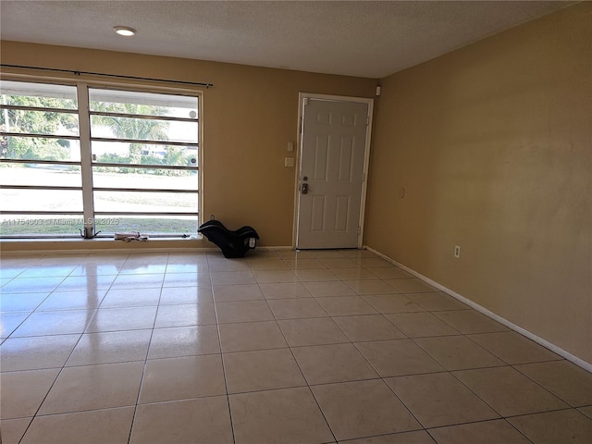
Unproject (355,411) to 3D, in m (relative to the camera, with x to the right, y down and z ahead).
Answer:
(0.31, 0.97, 1.88)

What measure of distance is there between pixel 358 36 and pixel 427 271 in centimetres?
250

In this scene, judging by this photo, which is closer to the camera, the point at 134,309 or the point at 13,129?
the point at 134,309

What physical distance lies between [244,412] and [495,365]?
1.63m

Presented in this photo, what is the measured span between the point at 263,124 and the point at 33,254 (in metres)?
3.19

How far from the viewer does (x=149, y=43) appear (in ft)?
12.8

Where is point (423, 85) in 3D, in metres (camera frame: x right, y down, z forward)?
(1.43, -1.53, 4.12)

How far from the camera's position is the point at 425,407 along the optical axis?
1.92 m

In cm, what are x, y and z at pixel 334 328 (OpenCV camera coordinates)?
(29, 81, 279)

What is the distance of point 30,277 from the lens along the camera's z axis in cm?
359

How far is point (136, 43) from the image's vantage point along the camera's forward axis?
3918mm

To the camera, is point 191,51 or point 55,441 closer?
point 55,441

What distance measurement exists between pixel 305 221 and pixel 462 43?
2.78 metres

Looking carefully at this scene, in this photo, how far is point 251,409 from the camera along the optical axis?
6.09 feet

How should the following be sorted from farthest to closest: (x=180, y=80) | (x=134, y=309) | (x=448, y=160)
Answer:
(x=180, y=80) → (x=448, y=160) → (x=134, y=309)

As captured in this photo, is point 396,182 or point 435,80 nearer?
point 435,80

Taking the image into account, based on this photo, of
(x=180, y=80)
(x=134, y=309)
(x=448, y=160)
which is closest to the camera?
(x=134, y=309)

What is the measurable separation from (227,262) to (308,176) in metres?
1.61

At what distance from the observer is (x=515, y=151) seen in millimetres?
2936

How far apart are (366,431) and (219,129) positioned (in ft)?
12.7

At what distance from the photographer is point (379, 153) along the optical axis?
5062mm

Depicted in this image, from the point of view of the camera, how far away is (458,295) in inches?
140

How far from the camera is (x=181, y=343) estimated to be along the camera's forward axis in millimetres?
2461
